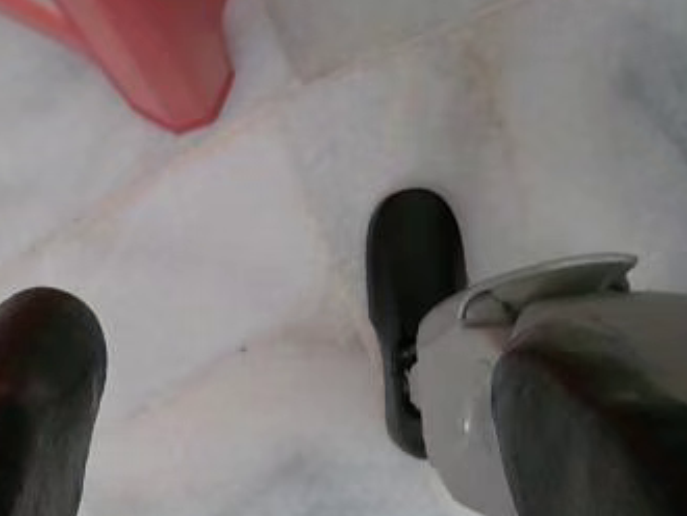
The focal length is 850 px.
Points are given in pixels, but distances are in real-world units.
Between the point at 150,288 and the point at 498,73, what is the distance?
0.299m

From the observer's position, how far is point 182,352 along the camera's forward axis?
0.616 metres

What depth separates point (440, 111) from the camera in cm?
63.4

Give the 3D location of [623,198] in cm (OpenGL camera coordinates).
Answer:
(20.1, 4.2, -64.3)

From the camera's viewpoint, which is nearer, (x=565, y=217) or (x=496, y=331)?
(x=496, y=331)

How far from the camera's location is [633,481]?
7.1 centimetres

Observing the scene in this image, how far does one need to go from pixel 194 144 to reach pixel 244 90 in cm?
5.4

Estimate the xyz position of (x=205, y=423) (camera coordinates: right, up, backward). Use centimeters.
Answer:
(-10.4, -12.4, -61.7)

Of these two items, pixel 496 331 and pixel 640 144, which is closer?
pixel 496 331

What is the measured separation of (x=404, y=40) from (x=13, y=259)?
13.11 inches

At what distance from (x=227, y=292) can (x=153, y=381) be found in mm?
88

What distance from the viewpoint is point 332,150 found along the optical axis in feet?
2.060

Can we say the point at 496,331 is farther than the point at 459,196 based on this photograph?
No

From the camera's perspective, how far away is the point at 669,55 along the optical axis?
0.647 m

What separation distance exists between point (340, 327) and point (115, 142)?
217mm

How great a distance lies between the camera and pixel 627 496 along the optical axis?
71 millimetres

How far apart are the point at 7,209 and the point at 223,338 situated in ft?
0.628

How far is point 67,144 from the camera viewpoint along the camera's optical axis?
0.616m

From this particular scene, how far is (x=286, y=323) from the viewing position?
62.2cm

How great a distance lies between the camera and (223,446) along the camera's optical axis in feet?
2.026

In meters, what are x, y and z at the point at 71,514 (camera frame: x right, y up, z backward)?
(-0.030, -0.029, -0.089)
